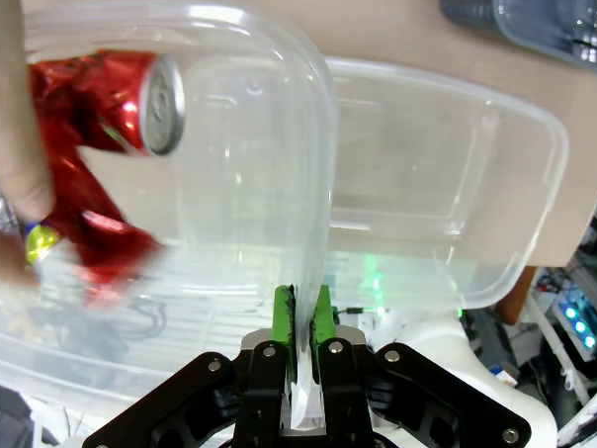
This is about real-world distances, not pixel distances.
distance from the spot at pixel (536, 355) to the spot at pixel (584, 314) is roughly 20 in
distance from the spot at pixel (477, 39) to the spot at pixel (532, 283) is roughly 67 in
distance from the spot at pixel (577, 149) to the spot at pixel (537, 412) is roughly 13 in
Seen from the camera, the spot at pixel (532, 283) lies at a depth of 61 in.
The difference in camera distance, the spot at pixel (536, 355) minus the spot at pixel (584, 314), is 15 in.
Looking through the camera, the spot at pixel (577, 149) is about 14 in away.
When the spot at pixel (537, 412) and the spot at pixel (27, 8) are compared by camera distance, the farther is the spot at pixel (537, 412).
